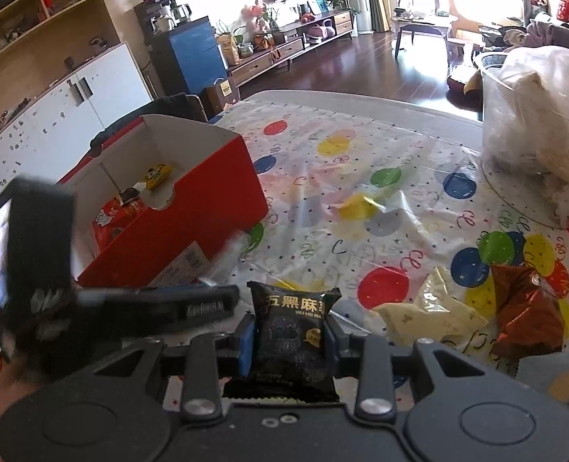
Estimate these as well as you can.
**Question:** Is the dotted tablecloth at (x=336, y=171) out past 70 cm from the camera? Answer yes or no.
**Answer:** No

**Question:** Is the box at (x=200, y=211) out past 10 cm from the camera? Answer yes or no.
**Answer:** Yes

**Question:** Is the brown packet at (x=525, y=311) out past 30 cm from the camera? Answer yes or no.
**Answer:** No

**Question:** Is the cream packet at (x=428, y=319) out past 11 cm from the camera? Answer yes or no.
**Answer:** Yes

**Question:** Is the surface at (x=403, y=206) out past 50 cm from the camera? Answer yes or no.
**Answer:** No

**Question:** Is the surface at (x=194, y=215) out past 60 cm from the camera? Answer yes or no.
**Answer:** No

